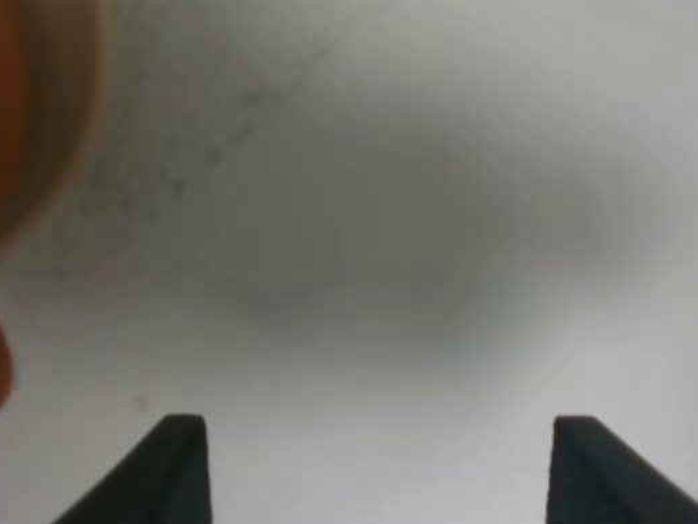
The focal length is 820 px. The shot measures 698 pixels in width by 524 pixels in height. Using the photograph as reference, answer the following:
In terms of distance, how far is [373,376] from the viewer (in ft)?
0.614

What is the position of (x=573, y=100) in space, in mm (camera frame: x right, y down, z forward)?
(50, -36, 183)

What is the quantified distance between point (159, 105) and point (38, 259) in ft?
0.144

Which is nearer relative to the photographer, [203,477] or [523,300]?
[203,477]

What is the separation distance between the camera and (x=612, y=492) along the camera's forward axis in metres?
0.097

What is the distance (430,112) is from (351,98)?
0.018 metres

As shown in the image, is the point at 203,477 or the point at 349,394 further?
the point at 349,394

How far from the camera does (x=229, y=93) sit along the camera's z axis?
0.606ft

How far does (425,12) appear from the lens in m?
0.182

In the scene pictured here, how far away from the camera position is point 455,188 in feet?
0.607

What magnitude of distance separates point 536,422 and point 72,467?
10.5cm

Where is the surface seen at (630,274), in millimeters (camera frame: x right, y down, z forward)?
(64, 3, 186)

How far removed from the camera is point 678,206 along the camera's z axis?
185 millimetres

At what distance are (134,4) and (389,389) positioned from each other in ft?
0.338

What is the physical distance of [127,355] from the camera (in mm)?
187

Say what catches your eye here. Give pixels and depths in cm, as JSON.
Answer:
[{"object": "pale coaster", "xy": [78, 102], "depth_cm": 18.5}]

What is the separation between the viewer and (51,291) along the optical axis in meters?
0.188
